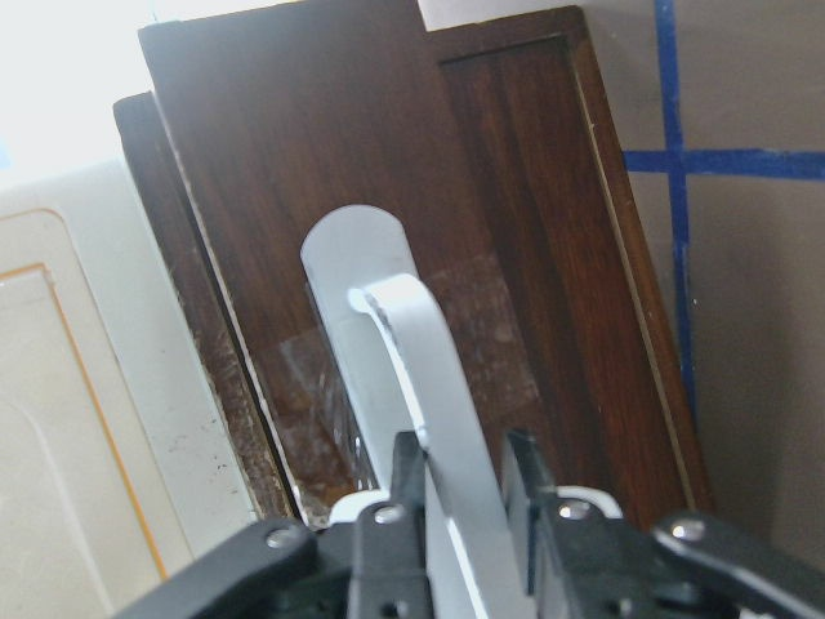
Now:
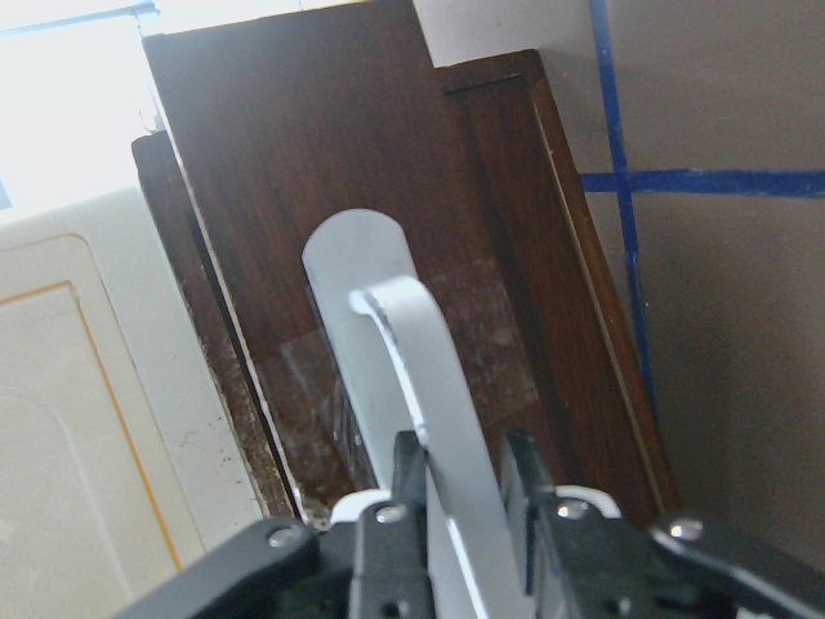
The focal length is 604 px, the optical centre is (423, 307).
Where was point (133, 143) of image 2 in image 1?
[115, 106]
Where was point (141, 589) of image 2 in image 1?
[125, 609]
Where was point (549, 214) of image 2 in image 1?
[588, 196]
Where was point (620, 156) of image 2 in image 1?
[676, 132]
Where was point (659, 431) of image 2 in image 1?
[698, 439]
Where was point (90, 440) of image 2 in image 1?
[68, 444]
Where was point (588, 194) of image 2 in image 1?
[633, 174]
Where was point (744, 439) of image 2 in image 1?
[802, 456]
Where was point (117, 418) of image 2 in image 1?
[98, 420]
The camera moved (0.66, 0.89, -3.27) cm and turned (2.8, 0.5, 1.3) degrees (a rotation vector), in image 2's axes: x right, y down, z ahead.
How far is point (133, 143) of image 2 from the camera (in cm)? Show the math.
Match in image 1: (115, 106)
Lens distortion: small
Without the rotation = (115, 106) rotated by (-2.8, -0.5, -1.3) degrees = (109, 144)
Shift in x = 109 - 133 = -24 px
Pixels from centre = 109 - 423 = -314 px
Depth = (focal length * move right - pixels from centre * move ahead) / shift = (604 * 0.66 - (-314) * (-3.27)) / (-24) = (398.64 - 1026.78) / (-24) = -628.14 / (-24) = 26.2 cm
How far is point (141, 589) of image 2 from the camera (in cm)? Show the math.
Match in image 1: (125, 609)
Lens distortion: small
Without the rotation = (125, 609) rotated by (-2.8, -0.5, -1.3) degrees = (118, 655)
Shift in y = 655 - 589 = 66 px
Pixels from centre = 655 - 307 = 348 px
Depth = (focal length * move down - pixels from centre * move ahead) / shift = (604 * 0.89 - 348 * (-3.27)) / 66 = (537.56 - (-1137.96)) / 66 = 1675.52 / 66 = 25.4 cm
